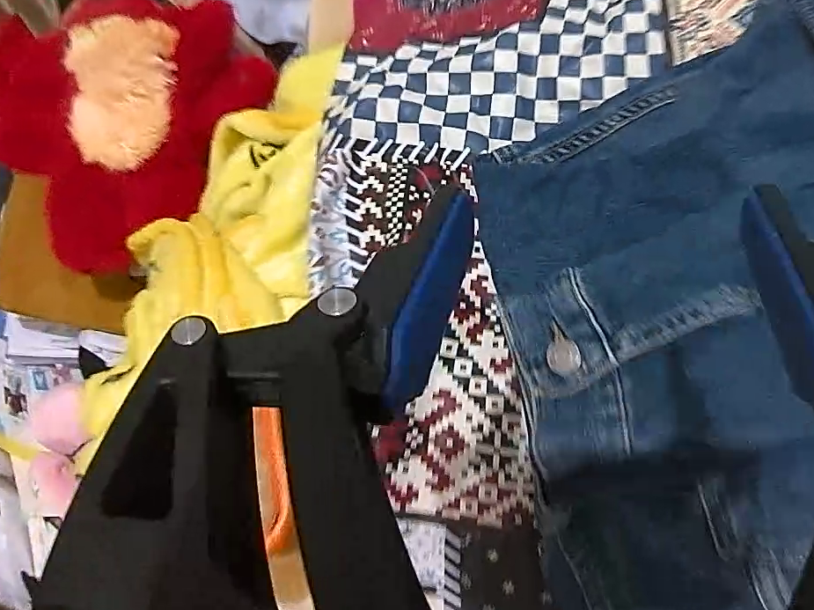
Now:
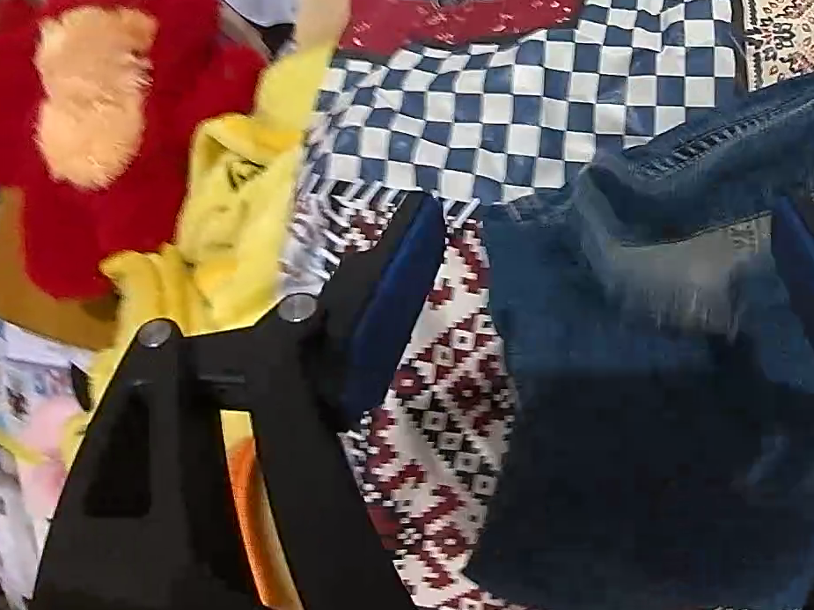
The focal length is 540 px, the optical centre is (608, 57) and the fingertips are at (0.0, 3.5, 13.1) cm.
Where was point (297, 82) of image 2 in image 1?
[312, 76]
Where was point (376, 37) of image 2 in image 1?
[379, 38]
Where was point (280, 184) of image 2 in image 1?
[304, 151]
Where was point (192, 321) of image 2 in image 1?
[225, 275]
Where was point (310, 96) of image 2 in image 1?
[326, 84]
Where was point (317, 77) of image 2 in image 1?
[331, 71]
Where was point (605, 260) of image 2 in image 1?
[565, 195]
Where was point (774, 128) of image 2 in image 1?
[691, 90]
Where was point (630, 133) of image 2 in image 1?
[585, 98]
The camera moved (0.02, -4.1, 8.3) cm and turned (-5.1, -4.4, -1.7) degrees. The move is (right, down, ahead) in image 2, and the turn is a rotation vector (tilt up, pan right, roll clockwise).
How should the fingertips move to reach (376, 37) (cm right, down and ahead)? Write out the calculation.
In image 1: (379, 38)
Lens distortion: small
With the camera's turn undone = (379, 38) rotated by (5.1, 4.4, 1.7) degrees = (426, -15)
Shift in y = -15 - 37 = -52 px
Pixels from centre = -15 - 57 = -72 px
Depth = (focal length × move down - pixels from centre × move ahead) / shift = (540 × (-4.1) - (-72) × 8.3) / (-52) = (-2214 - (-597.6)) / (-52) = -1616.4 / (-52) = 31.1 cm
Right of the camera ≈ -14.3 cm
Down from the camera ≈ -1.2 cm
Offset = (right, down, depth) - fingertips = (-14.3, -1.2, 31.1) - (0.0, 3.5, 13.1) = (-14.3, -4.7, 18.0) cm
Is that point where the fingertips would close? no
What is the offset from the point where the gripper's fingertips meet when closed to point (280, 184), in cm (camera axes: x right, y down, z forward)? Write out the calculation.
In image 1: (304, 151)
Lens distortion: too large to triangulate
Depth ≈ 24.3 cm
Right of the camera ≈ -17.4 cm
Down from the camera ≈ 6.8 cm
Offset = (right, down, depth) - fingertips = (-17.4, 6.8, 24.3) - (0.0, 3.5, 13.1) = (-17.4, 3.3, 11.2) cm
Is that point where the fingertips would close? no
